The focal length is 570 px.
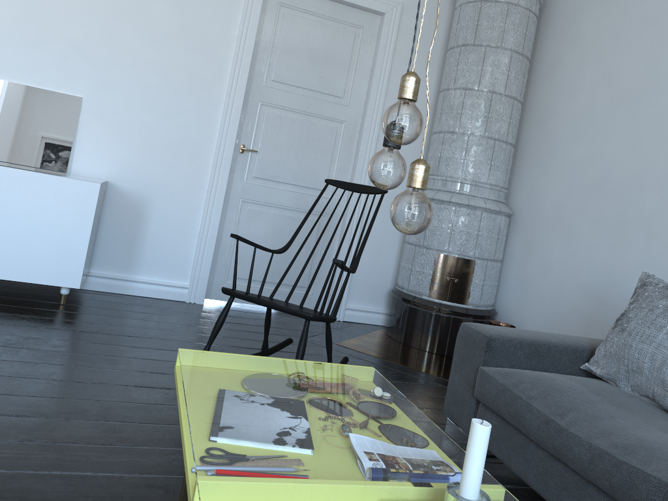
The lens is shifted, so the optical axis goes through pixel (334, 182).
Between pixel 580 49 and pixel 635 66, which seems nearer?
pixel 635 66

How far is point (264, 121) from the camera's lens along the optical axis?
4181mm

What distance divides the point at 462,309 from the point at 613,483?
7.59 ft

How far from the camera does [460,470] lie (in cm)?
962

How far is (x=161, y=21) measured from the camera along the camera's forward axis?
3.90 metres

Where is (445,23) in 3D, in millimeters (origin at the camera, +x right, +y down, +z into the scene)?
(879, -1256, 4541)

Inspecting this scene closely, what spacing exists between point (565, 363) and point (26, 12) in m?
3.67

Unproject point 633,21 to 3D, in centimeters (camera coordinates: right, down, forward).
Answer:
(178, -95, 341)

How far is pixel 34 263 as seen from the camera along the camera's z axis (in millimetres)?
3200

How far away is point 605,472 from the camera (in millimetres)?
1582

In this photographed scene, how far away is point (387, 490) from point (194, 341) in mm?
7785

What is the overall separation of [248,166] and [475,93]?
5.53 ft

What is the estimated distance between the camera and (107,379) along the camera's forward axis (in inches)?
92.2

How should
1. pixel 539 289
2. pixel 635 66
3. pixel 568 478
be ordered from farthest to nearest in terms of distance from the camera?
pixel 539 289 → pixel 635 66 → pixel 568 478

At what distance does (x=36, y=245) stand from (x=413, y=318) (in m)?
2.39

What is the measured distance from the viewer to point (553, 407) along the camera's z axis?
1896 millimetres

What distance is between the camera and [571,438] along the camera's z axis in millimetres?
1733

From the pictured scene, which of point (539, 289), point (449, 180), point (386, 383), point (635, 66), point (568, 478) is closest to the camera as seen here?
point (568, 478)

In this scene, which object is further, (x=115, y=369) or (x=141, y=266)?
(x=141, y=266)

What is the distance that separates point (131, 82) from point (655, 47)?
10.6 ft

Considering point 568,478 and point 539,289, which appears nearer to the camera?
point 568,478

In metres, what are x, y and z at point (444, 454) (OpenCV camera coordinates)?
(1.86, 4.58, 9.67)

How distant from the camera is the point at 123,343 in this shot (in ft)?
9.31
